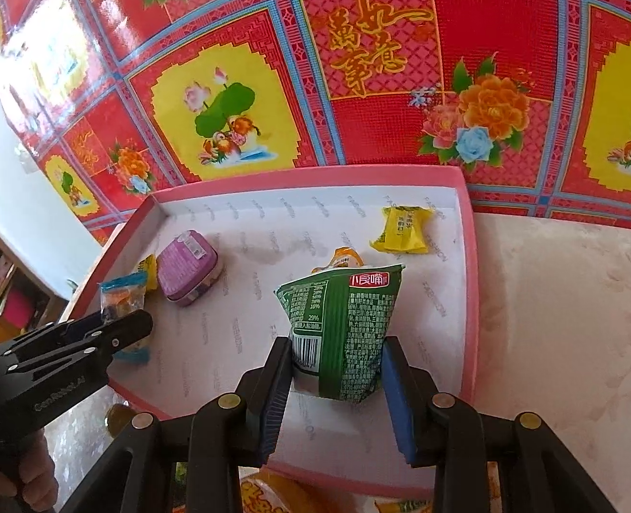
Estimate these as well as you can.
Please compute the straight-line distance between the surface at [183, 335] and the surface at [402, 216]. (in centimeters)
Answer: 15.4 cm
which one closer to camera, the surface at [230, 394] or the surface at [402, 216]?
Answer: the surface at [230, 394]
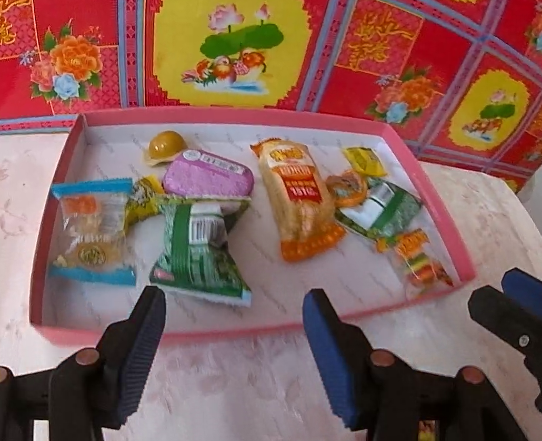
Please compute the straight-line distance between the surface at [264, 64] and the surface at [312, 68]. (in centimeters)
Answer: 3.9 cm
which one closer to camera, the surface at [91, 124] or the surface at [421, 382]?
Answer: the surface at [421, 382]
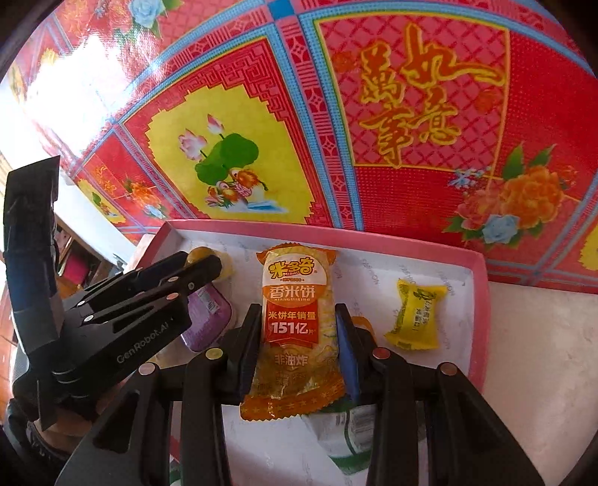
Please compute the straight-line distance between the surface at [282, 352] and the surface at [241, 194]. (in centimeters)
Answer: 9.9 cm
which one closer to camera, the surface at [241, 194] or the surface at [282, 352]?
Answer: the surface at [282, 352]
